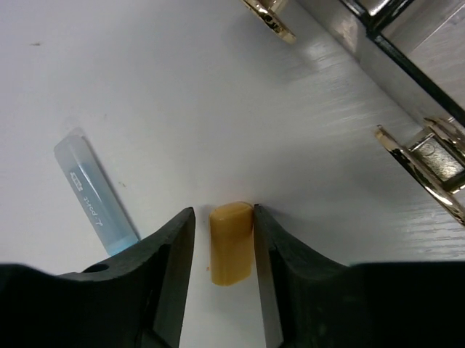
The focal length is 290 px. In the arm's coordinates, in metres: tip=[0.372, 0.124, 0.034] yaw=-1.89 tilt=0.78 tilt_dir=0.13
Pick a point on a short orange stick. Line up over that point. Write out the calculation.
Short orange stick: at (231, 246)
Going straight down, the gripper lands at: (223, 213)
Offset right in the image: about 0.007 m
Offset up in the image: about -0.015 m
Image right, in the arm's axes = (cos(yaw), sin(yaw)) = (cos(-1.89), sin(-1.89)) = (-0.314, -0.949)
Image up, in the arm's axes = (-sin(yaw), cos(yaw)) = (0.949, -0.314)
Move = offset right * image right + offset up * image up = 0.007 * (-0.314, -0.949) + (-0.015) * (0.949, -0.314) = (-0.016, -0.002) m
New position = tip + move = (0.372, 0.124) + (-0.016, -0.002) = (0.356, 0.122) m
Length of the move = sqrt((-0.016)^2 + (-0.002)^2) = 0.016 m
Lined up before moving (within 0.02 m)? 0.016 < 0.02, so yes
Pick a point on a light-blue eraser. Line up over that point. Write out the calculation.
Light-blue eraser: at (94, 192)
Going straight down, the gripper lands at: (223, 213)
Offset right in the image: about -0.088 m
Offset up in the image: about 0.004 m
Image right, in the arm's axes = (cos(yaw), sin(yaw)) = (cos(-1.89), sin(-1.89)) = (-0.314, -0.949)
Image up, in the arm's axes = (-sin(yaw), cos(yaw)) = (0.949, -0.314)
Move = offset right * image right + offset up * image up = -0.088 * (-0.314, -0.949) + 0.004 * (0.949, -0.314) = (0.031, 0.082) m
New position = tip + move = (0.372, 0.124) + (0.031, 0.082) = (0.403, 0.206) m
Length of the move = sqrt(0.031^2 + 0.082^2) = 0.088 m
Lined up before moving (within 0.02 m)? 0.088 >= 0.02, so no
